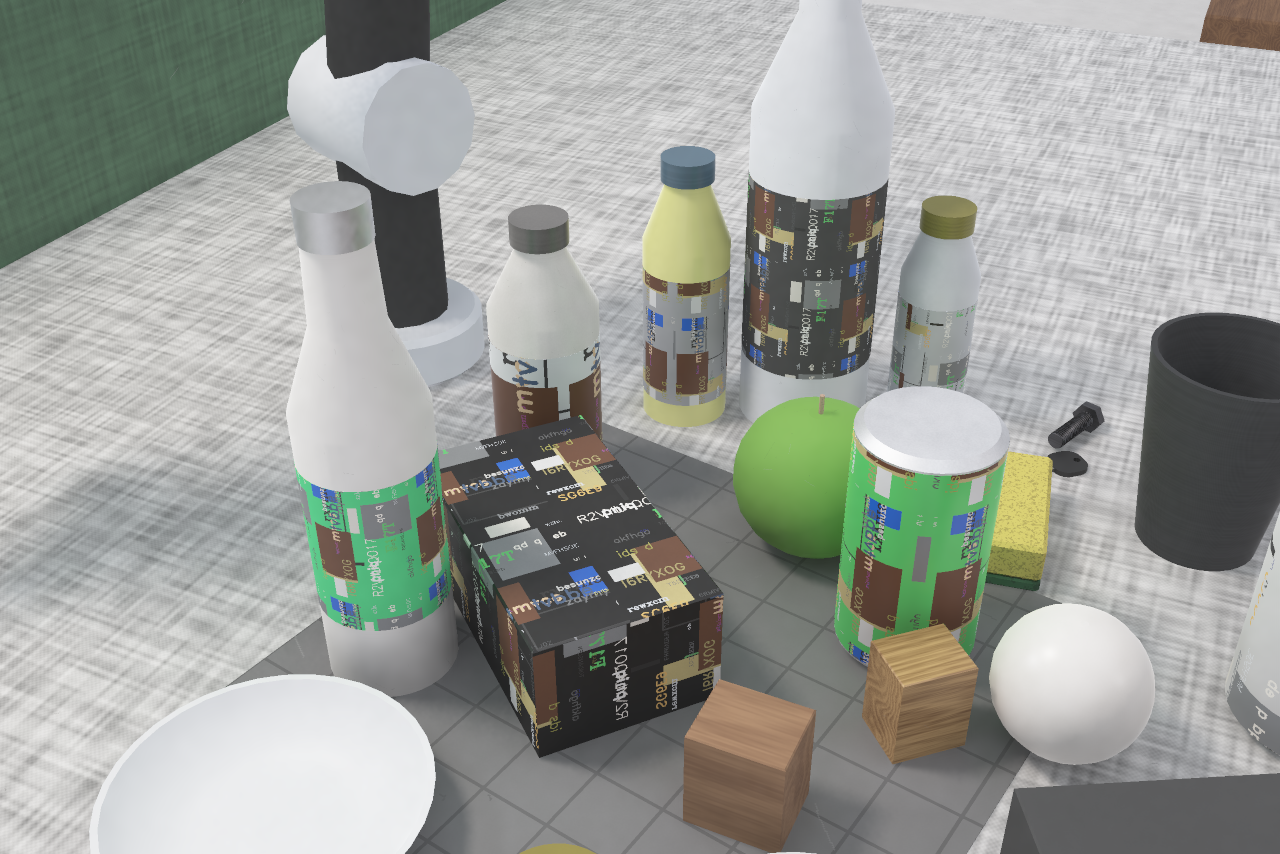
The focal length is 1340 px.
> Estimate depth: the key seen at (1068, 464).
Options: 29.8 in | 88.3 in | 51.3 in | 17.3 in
29.8 in
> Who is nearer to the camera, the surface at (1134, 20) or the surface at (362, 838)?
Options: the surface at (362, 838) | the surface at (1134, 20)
the surface at (362, 838)
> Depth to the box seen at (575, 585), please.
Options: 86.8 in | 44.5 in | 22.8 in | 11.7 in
22.8 in
